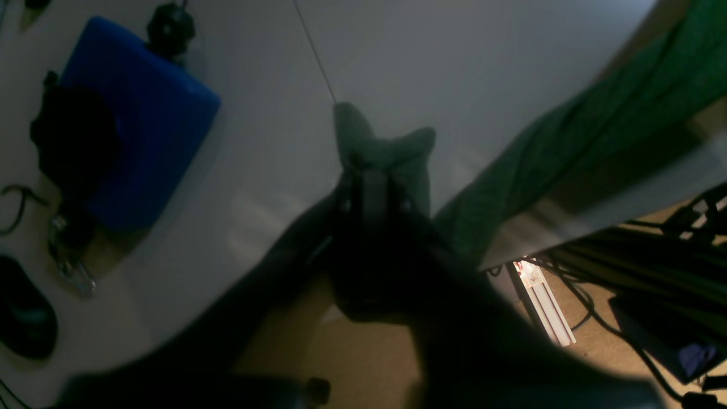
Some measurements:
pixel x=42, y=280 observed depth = 28.1 cm
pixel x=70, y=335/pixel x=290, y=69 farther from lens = Pixel x=70, y=335
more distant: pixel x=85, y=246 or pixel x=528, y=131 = Pixel x=85, y=246
